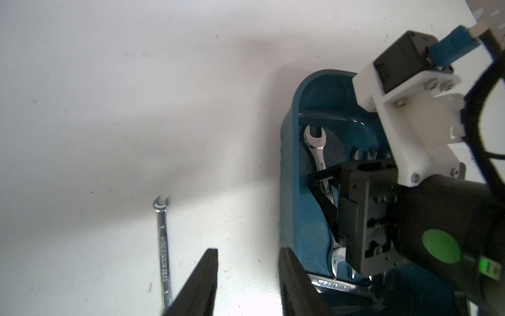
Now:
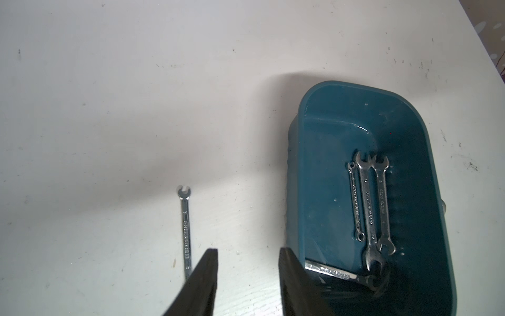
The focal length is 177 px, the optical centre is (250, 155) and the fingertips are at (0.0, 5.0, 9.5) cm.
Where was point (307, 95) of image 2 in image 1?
[301, 87]
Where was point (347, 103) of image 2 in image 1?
[344, 96]
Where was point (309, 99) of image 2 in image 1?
[304, 91]
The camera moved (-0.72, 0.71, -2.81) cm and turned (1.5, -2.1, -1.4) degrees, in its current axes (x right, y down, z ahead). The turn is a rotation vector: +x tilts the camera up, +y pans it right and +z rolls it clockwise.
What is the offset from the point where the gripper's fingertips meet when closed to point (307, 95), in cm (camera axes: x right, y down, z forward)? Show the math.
Match in image 1: (301, 87)
Lens distortion: small
Corrected for the turn = (301, 87) rotated by (-1.5, 2.1, 1.4) degrees = (309, 93)
Shift in x = 309 − 307 = 2 px, too small to triangulate
Estimated depth ≈ 19.4 cm
Right of the camera ≈ 6.2 cm
Down from the camera ≈ -6.1 cm
From the fingertips = (right, down, depth) − fingertips = (6.2, -6.1, 19.4) − (0.0, 5.0, 9.5) = (6.2, -11.1, 9.9) cm
Between the fingers? no
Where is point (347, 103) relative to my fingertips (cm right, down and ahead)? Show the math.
Match in image 1: (344, 96)
Lens distortion: small
Corrected for the turn = (344, 96) rotated by (-1.5, 2.1, 1.4) degrees = (353, 102)
Shift in x = 353 − 347 = 6 px, too small to triangulate
Estimated depth ≈ 23.7 cm
Right of the camera ≈ 13.0 cm
Down from the camera ≈ -6.4 cm
From the fingertips = (right, down, depth) − fingertips = (13.0, -6.4, 23.7) − (0.0, 5.0, 9.5) = (13.0, -11.4, 14.2) cm
Between the fingers? no
